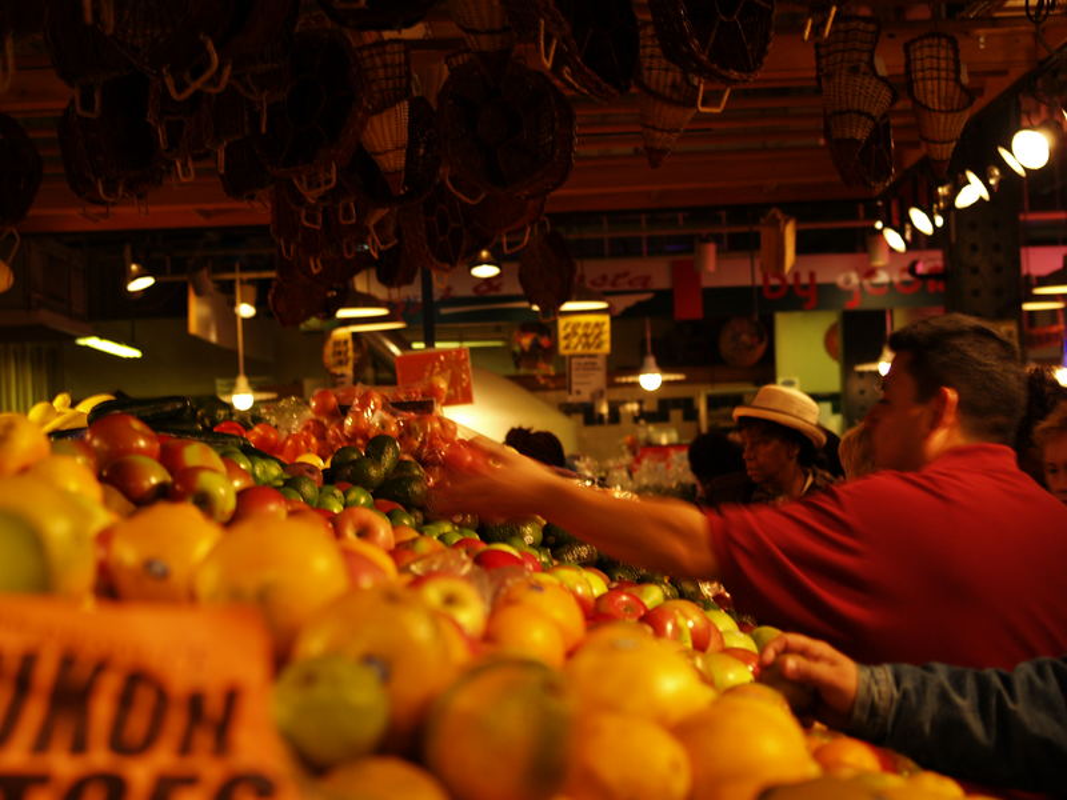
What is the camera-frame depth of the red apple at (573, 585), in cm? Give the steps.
Edges: (552, 567), (592, 611)
Real size across the view ≈ 12.9 cm
Apparent size = √((592 - 552)² + (611 - 567)²) = 59 px
Focal length ≈ 1040 px
Distance from the camera = focal length · real size / apparent size = 1040 · 12.9 / 59 = 227.4 cm
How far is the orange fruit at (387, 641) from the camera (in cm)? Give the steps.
Edges: (304, 625), (419, 725)
Real size across the view ≈ 13.1 cm
Apparent size = √((419 - 304)² + (725 - 625)²) = 152 px
Distance from the camera = focal length · real size / apparent size = 1040 · 13.1 / 152 = 89.6 cm
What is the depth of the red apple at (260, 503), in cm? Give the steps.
Edges: (233, 514), (288, 507)
Real size across the view ≈ 9.6 cm
Apparent size = √((288 - 233)² + (514 - 507)²) = 55 px
Distance from the camera = focal length · real size / apparent size = 1040 · 9.6 / 55 = 181.5 cm
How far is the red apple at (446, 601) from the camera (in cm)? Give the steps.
Edges: (417, 581), (484, 633)
Real size across the view ≈ 10.6 cm
Apparent size = √((484 - 417)² + (633 - 581)²) = 85 px
Distance from the camera = focal length · real size / apparent size = 1040 · 10.6 / 85 = 129.7 cm
